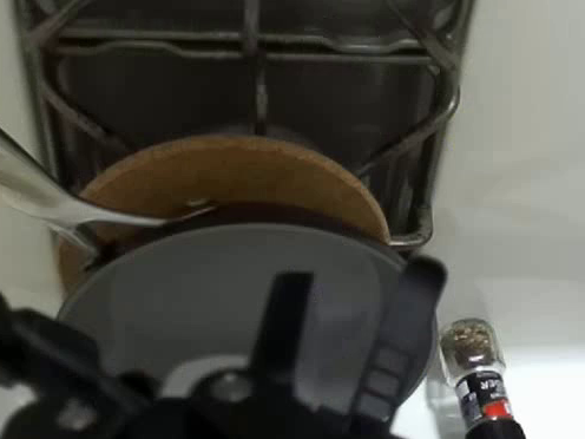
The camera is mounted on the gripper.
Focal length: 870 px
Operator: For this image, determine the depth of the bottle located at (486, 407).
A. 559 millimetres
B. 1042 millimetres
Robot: A. 559 millimetres
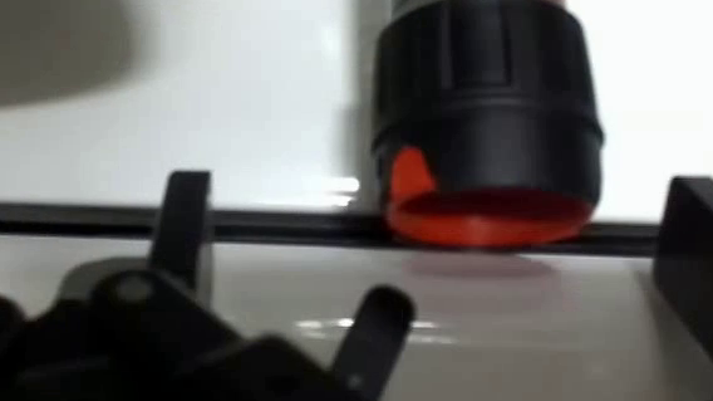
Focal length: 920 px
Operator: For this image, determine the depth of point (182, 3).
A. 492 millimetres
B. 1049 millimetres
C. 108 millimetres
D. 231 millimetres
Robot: D. 231 millimetres
